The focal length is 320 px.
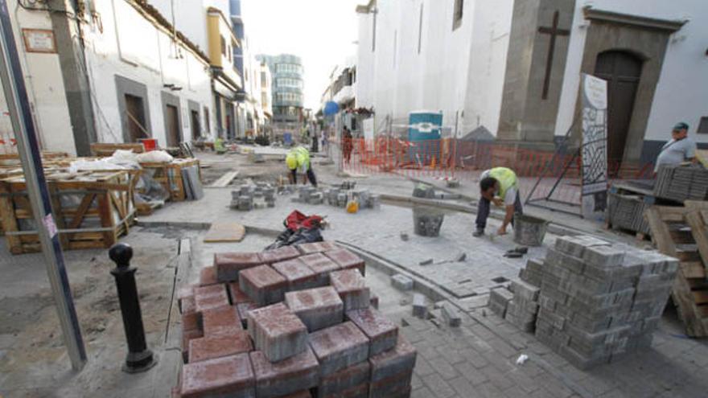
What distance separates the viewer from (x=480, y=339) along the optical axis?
288cm

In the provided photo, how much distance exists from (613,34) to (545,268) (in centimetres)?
1181

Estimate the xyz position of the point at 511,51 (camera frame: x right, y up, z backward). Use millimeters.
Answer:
(5341, 4999, -10758)

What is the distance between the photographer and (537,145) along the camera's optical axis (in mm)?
10562

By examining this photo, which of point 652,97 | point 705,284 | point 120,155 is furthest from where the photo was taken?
point 652,97

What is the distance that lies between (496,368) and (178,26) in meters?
23.5

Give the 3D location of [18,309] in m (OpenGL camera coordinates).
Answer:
(-3.34, -1.11, -3.15)

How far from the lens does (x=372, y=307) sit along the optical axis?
236cm

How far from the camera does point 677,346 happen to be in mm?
2836

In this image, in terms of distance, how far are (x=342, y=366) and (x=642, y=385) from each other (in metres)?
2.33

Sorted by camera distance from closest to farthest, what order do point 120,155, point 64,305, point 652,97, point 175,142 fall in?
point 64,305 → point 120,155 → point 652,97 → point 175,142

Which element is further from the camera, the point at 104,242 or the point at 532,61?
the point at 532,61

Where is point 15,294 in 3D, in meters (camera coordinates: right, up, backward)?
(-3.64, -1.03, -3.41)

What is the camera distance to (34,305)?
10.6 ft

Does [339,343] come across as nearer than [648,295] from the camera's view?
Yes

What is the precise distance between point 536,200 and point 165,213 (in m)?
8.49

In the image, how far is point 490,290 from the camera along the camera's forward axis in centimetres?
350

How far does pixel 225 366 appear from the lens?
5.63ft

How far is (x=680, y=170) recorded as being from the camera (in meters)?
4.66

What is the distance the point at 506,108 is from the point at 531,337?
10025 millimetres

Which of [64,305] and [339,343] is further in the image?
[64,305]

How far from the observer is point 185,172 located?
7.59 meters

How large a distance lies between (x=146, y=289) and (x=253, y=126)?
160 ft
